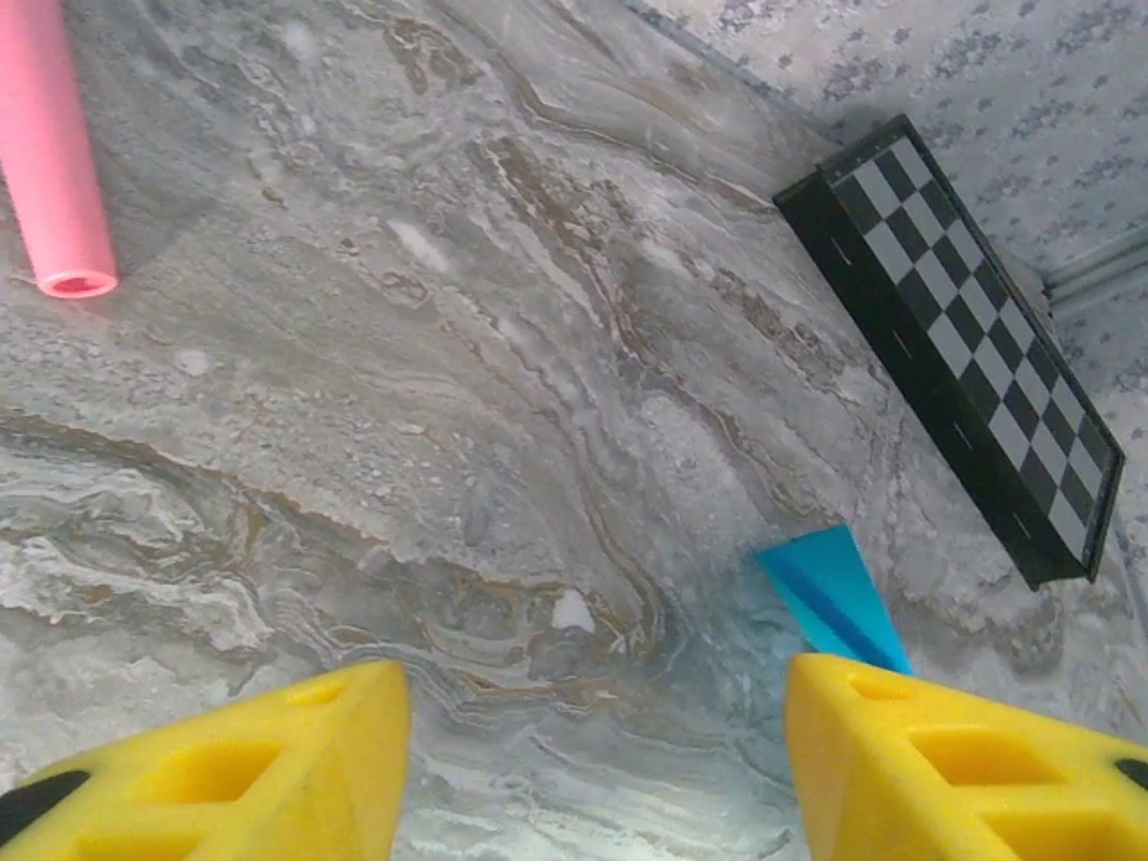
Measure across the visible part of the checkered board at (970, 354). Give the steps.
True size ≈ 35.3 cm
Edge pixels: (837, 154), (1102, 551)
Size in the image = √((1102 - 837)² + (551 - 154)²) = 477 px
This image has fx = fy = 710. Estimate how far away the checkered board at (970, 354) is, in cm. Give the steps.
Depth = focal length × true size / size in the image = 710 × 35.3 / 477 = 52.5 cm
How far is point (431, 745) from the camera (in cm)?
25.6
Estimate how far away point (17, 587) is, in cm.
20.6
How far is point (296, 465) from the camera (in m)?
0.262
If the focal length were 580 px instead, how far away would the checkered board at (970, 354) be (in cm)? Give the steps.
Depth = focal length × true size / size in the image = 580 × 35.3 / 477 = 42.9 cm
